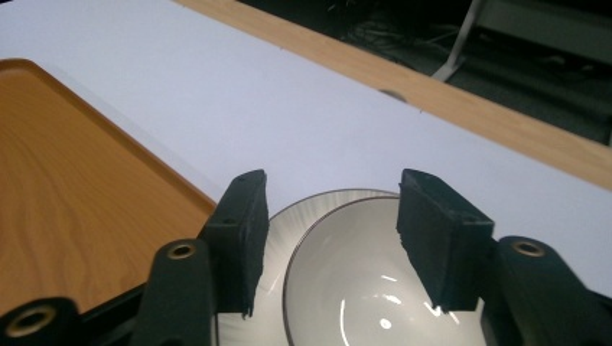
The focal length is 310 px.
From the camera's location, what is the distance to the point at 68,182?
0.261 metres

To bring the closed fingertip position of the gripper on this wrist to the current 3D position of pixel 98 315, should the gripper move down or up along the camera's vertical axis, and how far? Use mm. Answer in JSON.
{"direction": "down", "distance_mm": 20}

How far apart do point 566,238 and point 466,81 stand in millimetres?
1546

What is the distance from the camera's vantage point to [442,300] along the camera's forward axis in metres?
0.073

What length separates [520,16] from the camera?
4.378ft

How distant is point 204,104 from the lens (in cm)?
33.8

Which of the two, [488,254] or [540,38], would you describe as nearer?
[488,254]

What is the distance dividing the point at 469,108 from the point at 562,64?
1866mm

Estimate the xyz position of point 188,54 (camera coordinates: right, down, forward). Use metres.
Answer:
(-0.151, -0.153, 0.402)

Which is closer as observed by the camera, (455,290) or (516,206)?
(455,290)

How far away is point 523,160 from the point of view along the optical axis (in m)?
0.299

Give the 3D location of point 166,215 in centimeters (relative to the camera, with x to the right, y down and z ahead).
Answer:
(-10.8, 3.3, 24.3)

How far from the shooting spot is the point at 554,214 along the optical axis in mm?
260

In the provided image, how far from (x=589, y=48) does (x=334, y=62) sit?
1430 millimetres

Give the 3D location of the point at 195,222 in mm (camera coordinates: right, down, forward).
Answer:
(-84, 38, 240)

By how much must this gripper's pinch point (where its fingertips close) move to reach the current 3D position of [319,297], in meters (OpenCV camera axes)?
(-0.001, 0.066, 0.070)

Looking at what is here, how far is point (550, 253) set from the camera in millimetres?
62

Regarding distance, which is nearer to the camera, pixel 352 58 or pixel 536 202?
pixel 536 202

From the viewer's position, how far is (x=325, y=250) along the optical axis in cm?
17.6

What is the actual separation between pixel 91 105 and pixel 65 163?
69 millimetres

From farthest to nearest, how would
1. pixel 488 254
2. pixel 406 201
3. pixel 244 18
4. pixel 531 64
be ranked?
pixel 531 64 > pixel 244 18 > pixel 406 201 > pixel 488 254

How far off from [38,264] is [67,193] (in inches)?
2.40

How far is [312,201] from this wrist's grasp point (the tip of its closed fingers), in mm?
112

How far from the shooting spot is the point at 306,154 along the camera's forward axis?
11.62 inches

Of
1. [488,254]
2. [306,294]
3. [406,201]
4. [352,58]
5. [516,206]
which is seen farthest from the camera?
[352,58]

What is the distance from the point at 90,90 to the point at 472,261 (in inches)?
16.01

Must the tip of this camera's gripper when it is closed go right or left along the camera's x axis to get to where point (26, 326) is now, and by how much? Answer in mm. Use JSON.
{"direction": "left", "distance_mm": 55}
